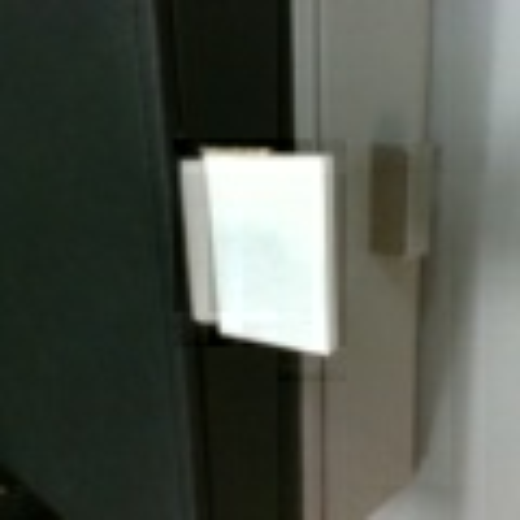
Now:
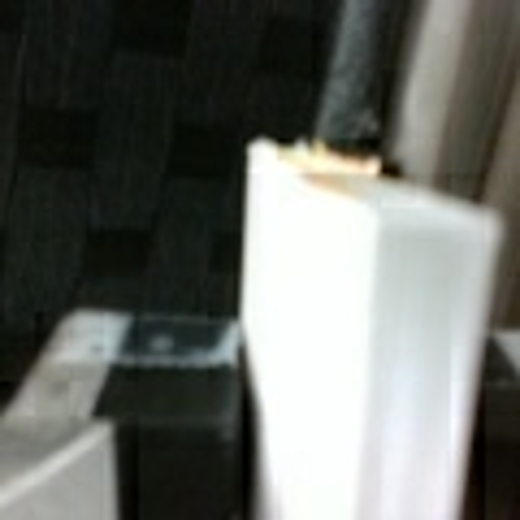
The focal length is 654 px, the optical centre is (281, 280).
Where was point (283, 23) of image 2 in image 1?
out of view
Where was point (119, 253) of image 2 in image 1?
out of view
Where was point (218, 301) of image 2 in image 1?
out of view
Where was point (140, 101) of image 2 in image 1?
out of view
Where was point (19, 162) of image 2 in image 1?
out of view
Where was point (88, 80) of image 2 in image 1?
out of view
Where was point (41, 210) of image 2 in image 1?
out of view
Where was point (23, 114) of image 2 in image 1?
out of view
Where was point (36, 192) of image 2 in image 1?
out of view
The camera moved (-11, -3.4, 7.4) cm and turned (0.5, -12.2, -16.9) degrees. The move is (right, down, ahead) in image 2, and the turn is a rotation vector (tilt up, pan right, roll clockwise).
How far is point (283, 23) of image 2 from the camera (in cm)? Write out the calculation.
Match in image 1: out of view, so can't triangulate
Estimated depth: about 32.7 cm
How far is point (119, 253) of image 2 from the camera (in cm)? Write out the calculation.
Match in image 1: out of view, so can't triangulate
Estimated depth: about 35.0 cm
